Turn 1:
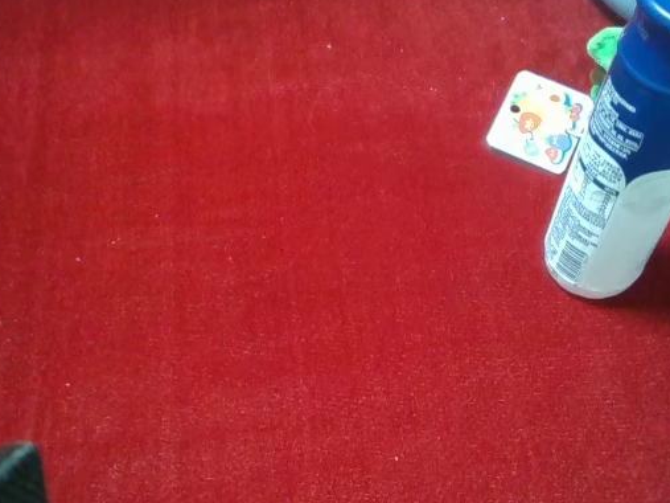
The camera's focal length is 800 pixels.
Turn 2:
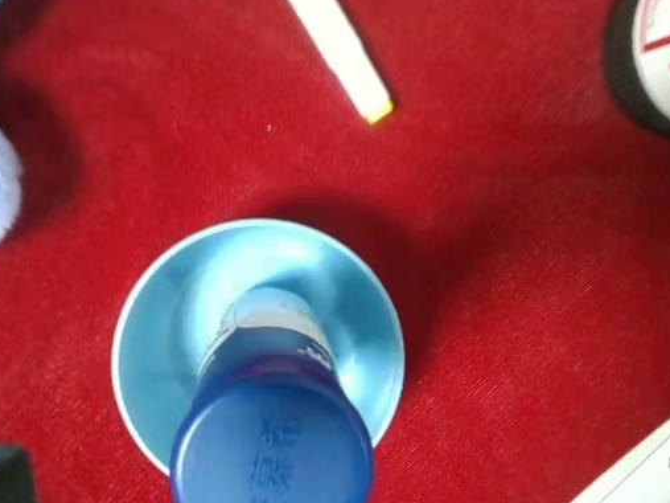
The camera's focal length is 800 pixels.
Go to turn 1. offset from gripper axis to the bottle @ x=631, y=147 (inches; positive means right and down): +4, +0
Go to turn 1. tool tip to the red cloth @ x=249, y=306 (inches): 12
